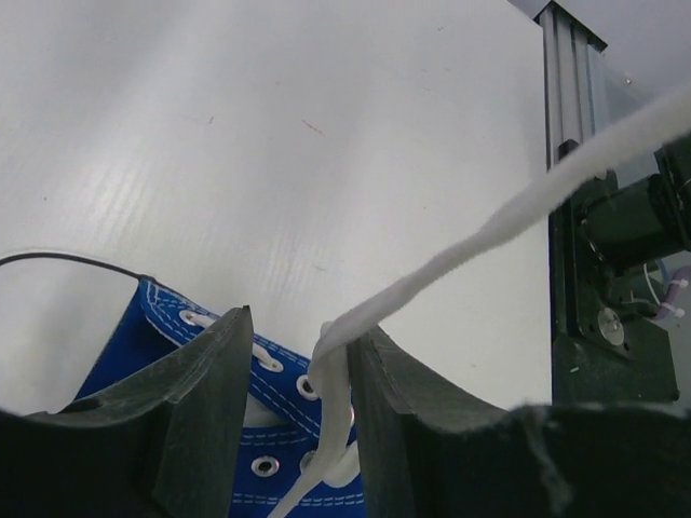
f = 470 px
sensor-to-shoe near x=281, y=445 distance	0.159 m.
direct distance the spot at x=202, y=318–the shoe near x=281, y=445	0.054 m.
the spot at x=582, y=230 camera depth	0.388 m.
